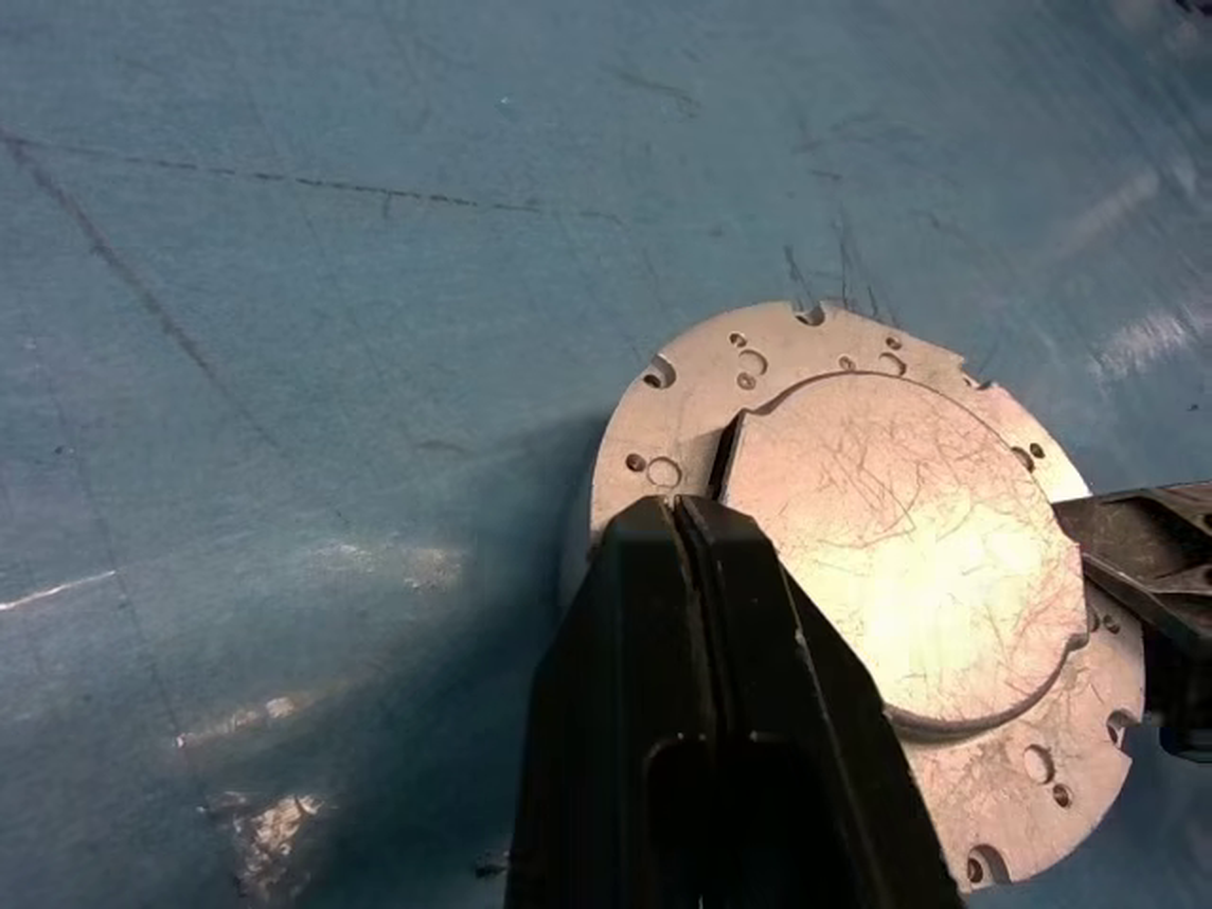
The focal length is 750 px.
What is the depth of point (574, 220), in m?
0.175
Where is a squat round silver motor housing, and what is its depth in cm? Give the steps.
Pixel: (902, 483)
Edge pixels: (636, 380), (1120, 741)
Size in the image = √((1120 - 636)² + (741 - 380)²) = 604 px
Real size ≈ 9.7 cm
Depth = focal length · real size / size in the image = 750 · 9.7 / 604 = 12.0 cm
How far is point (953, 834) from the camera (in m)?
0.101
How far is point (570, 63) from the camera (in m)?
0.197
